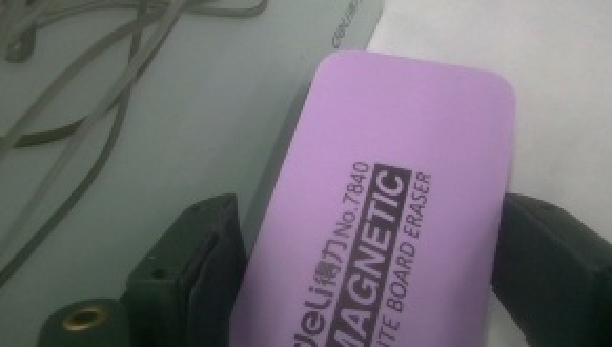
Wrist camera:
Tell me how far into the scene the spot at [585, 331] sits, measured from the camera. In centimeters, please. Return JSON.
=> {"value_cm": 6.3}
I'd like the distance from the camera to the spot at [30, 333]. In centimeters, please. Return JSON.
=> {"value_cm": 7.6}
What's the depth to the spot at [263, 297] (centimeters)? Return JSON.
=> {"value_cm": 8.3}
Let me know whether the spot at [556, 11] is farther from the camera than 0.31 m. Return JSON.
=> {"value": false}
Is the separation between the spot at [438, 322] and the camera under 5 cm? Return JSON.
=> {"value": false}
